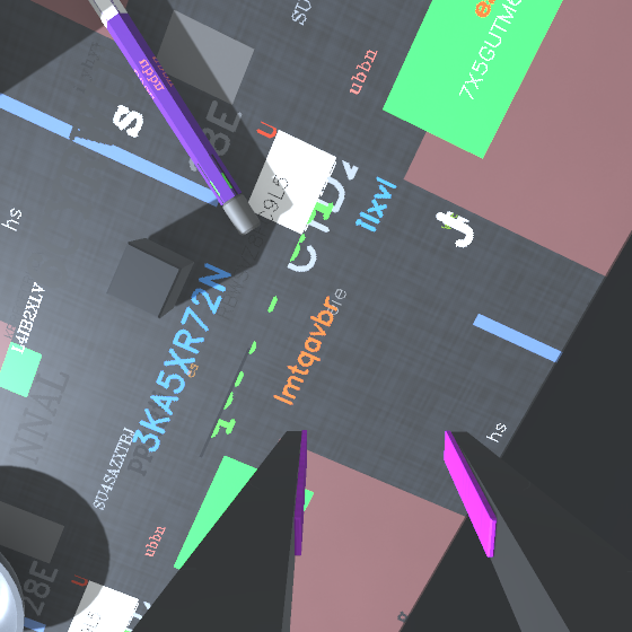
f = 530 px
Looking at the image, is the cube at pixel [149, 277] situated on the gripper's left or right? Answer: left
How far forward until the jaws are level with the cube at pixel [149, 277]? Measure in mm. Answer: 70 millimeters
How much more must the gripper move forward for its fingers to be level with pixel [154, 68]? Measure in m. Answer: 0.085 meters
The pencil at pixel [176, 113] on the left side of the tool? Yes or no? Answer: yes
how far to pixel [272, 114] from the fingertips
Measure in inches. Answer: 5.4 inches
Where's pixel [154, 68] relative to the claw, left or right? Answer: left
